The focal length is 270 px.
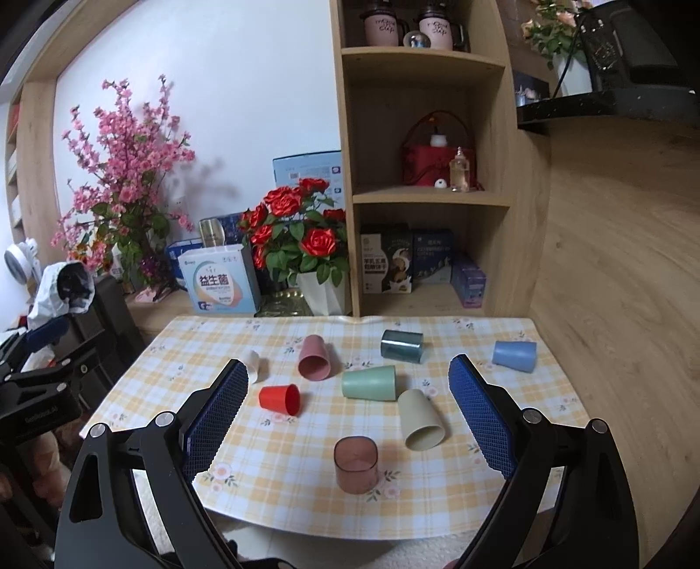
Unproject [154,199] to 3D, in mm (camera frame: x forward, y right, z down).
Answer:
(895, -815, -389)

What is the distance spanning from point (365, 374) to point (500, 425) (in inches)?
18.14

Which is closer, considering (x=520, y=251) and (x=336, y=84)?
(x=336, y=84)

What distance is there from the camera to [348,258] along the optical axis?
0.699m

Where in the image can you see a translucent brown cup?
(356,464)

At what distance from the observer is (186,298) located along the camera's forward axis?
3.504 ft

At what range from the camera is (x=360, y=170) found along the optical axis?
905 mm

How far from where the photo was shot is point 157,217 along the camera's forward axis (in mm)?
967

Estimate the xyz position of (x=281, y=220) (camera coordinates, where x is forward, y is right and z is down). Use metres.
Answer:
(0.625, -0.155, -0.169)

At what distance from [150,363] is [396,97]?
118.0cm

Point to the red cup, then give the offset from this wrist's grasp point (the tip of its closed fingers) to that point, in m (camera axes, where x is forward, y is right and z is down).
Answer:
(280, 398), offset (0.344, -0.124, 0.165)

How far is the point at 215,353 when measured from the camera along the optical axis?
68.6cm

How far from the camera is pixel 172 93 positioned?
787mm

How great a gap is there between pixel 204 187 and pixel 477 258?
44.60 inches

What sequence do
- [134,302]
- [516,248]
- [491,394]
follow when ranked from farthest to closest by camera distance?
[134,302]
[516,248]
[491,394]

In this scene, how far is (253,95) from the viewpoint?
80.8 cm

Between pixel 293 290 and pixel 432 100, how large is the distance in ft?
2.929

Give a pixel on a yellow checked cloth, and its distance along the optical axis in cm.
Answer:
(280,446), 43.1 cm

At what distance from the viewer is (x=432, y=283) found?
39.67 inches
